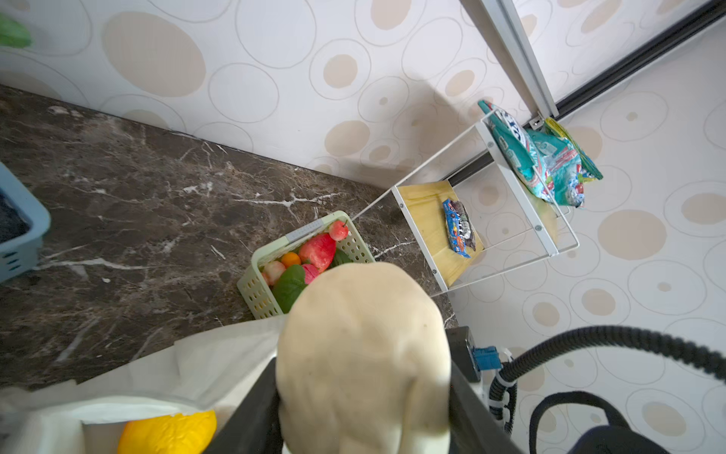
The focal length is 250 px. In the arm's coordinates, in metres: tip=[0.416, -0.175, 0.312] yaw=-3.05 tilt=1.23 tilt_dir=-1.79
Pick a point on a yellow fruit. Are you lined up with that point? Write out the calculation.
Yellow fruit: pixel (177, 434)
Going straight down, the gripper lands at: (357, 374)
Gap right in the picture ≈ -0.008 m
Gap up in the picture ≈ -0.014 m
Picture right, in the arm's axes = (cos(yaw), sin(yaw)) = (cos(-3.05), sin(-3.05)) = (-0.996, -0.091)
Picture up, in the arm's axes = (-sin(yaw), cos(yaw)) = (0.091, -0.996)
Move = gap right * picture right + gap up * picture up = -0.008 * (-0.996, -0.091) + (-0.014) * (0.091, -0.996) = (0.007, 0.015) m
Goal = tip + move = (0.416, -0.175) + (0.007, 0.015) = (0.423, -0.160) m
Length of the move = sqrt(0.007^2 + 0.015^2) = 0.017 m
Lined up (within 0.02 m)? 0.017 < 0.02, so yes
